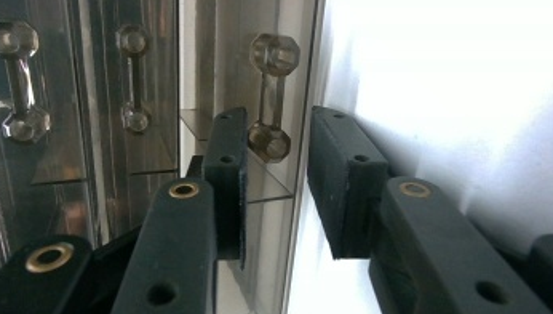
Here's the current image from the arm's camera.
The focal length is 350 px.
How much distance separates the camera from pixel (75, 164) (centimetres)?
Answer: Looks like 11.7 centimetres.
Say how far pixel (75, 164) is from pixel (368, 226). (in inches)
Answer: Roughly 3.9 inches.
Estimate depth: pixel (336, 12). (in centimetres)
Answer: 10.3 centimetres or so.
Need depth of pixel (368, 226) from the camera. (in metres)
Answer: The camera is 0.080 metres from pixel (368, 226).
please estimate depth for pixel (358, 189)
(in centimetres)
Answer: Its depth is about 7.7 centimetres.
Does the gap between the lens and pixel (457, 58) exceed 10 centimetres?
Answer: No
